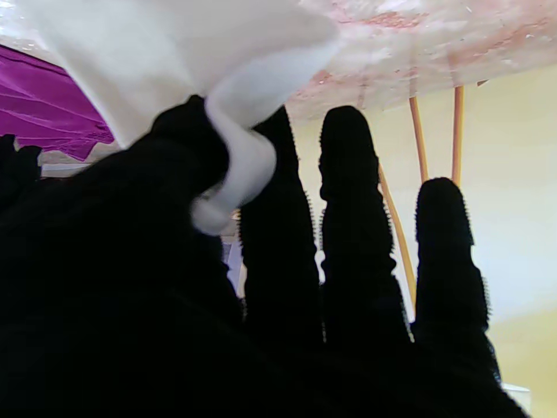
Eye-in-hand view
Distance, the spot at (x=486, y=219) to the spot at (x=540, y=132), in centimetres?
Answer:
Roughly 12.8cm
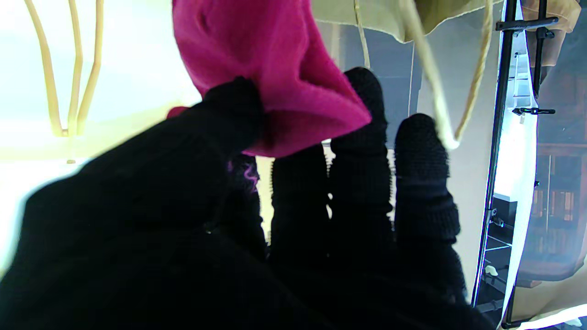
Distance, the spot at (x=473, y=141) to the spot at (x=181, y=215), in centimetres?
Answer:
Roughly 68.2cm
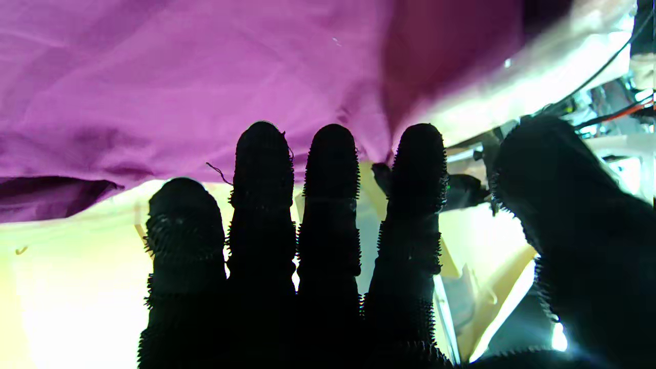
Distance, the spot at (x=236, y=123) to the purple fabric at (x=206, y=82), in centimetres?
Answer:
Roughly 6.5cm
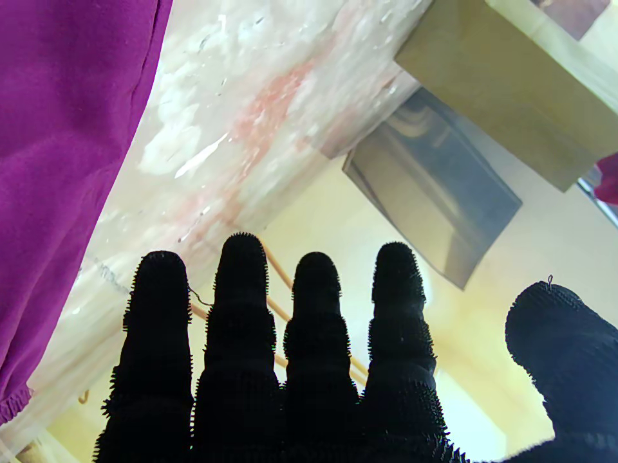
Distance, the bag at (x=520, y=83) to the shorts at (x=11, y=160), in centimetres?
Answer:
Roughly 45.5cm
